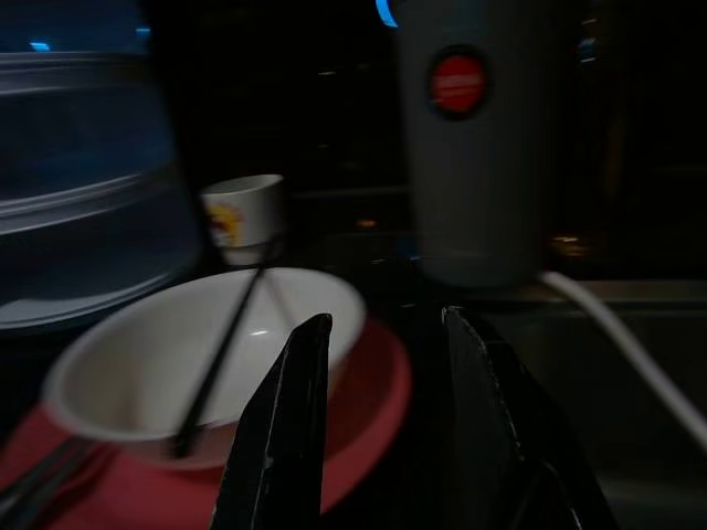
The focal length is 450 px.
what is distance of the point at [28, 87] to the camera Roughly 36.1 cm.
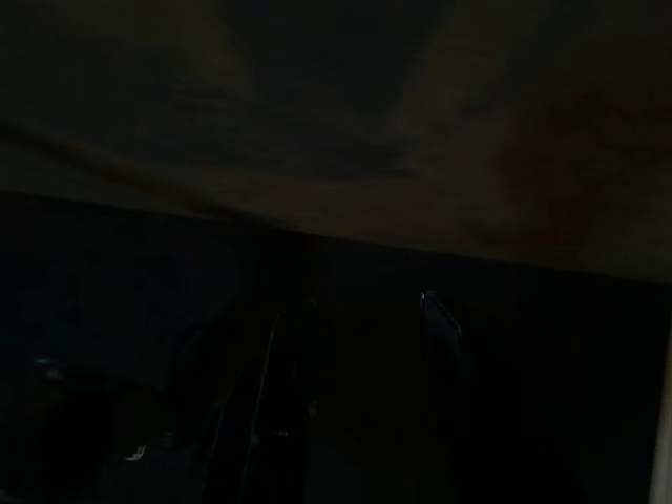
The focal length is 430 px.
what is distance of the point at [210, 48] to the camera Roughly 8.5 cm.
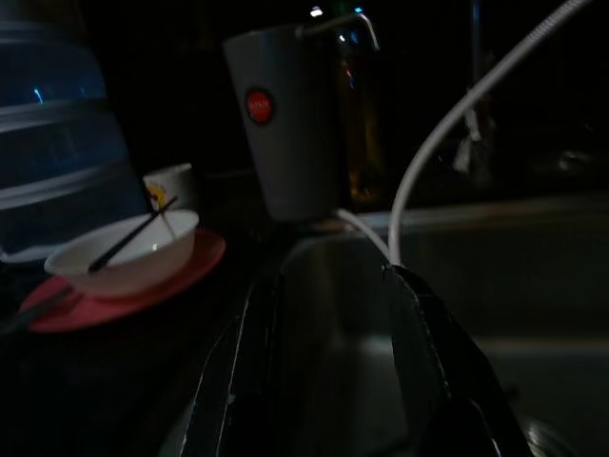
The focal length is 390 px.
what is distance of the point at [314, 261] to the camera Roughly 50.9 cm.
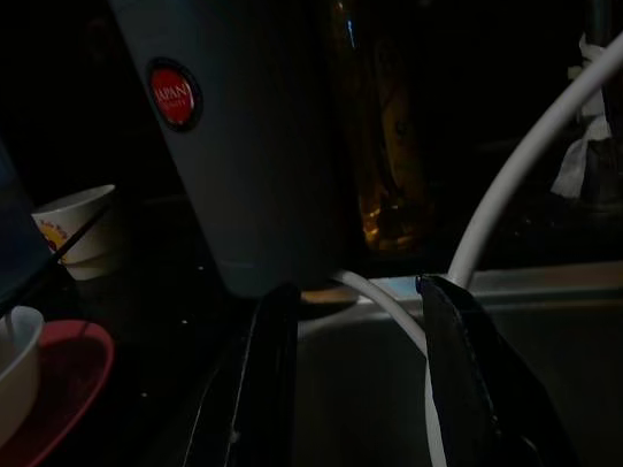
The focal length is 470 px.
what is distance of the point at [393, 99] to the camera Roughly 33.7 cm.
